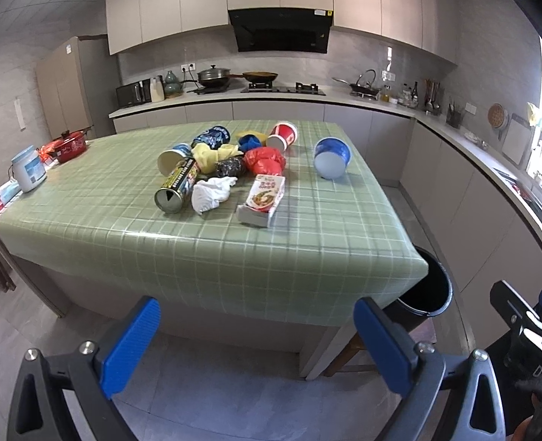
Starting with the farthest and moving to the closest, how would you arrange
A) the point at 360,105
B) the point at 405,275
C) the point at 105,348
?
the point at 360,105, the point at 405,275, the point at 105,348

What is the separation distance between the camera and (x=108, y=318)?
1024mm

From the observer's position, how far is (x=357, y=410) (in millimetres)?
727

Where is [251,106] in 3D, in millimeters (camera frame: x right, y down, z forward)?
(-151, -957, 1779)

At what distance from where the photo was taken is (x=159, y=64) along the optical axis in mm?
1943

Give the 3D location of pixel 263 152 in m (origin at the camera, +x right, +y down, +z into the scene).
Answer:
(-0.014, -0.136, 0.453)

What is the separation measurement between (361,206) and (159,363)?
3.635 feet

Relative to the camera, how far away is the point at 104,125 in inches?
72.66

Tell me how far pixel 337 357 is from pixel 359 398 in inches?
12.84

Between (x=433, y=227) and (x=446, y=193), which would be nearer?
(x=446, y=193)

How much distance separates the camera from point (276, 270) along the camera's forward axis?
0.319 meters

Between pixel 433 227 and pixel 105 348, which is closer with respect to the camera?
pixel 105 348

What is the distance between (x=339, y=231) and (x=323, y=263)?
6.5 cm

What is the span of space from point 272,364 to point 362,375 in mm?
447

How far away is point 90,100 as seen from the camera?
1.561m

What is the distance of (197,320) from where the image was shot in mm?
845

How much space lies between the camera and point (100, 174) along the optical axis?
53.3 cm

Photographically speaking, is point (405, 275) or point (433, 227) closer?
point (405, 275)

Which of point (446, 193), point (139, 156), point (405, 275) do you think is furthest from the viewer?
point (446, 193)

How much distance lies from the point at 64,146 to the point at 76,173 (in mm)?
300

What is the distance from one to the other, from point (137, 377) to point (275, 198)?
111.3 cm

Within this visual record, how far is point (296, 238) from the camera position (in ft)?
1.107

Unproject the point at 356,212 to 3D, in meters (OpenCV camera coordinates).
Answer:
(0.151, -0.015, 0.390)
